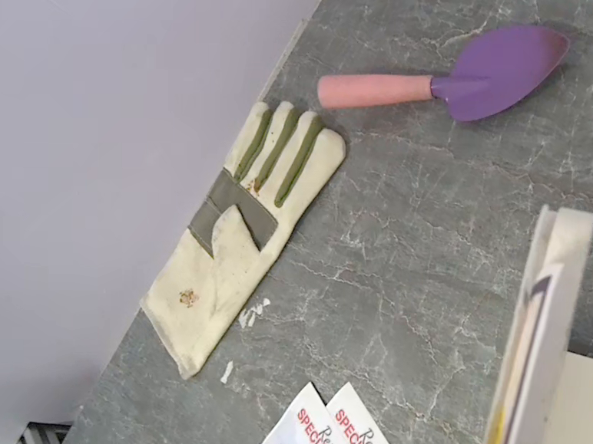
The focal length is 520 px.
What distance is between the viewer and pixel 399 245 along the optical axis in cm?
39.4

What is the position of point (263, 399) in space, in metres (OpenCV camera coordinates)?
(-0.026, 0.138, 0.434)

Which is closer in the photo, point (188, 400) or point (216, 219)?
point (188, 400)

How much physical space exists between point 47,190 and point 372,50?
0.33 m

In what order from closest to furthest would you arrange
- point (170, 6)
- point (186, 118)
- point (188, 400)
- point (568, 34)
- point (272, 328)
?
1. point (568, 34)
2. point (272, 328)
3. point (188, 400)
4. point (170, 6)
5. point (186, 118)

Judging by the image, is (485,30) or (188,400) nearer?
(485,30)

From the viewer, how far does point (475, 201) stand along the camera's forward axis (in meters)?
0.36

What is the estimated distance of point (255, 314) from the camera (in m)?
0.48

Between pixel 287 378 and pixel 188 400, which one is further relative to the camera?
pixel 188 400

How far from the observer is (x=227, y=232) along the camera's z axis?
0.53 m

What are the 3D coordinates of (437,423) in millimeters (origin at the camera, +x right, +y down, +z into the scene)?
(92, 124, 320)

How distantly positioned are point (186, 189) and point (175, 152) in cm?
3.9

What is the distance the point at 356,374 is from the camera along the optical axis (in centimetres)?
37.8

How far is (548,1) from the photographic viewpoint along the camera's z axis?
0.38 meters

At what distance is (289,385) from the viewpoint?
420 millimetres

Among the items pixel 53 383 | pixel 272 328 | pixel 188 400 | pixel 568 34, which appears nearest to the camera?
pixel 568 34

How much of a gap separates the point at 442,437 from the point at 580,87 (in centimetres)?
24.2

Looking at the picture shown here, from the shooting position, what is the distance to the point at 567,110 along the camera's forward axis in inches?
13.26

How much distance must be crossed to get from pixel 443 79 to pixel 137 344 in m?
0.40

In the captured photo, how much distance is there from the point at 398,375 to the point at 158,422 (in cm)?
26.5

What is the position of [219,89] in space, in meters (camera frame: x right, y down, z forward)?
(-0.074, -0.129, 0.611)

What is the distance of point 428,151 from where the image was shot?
16.05 inches

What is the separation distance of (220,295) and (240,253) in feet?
0.13
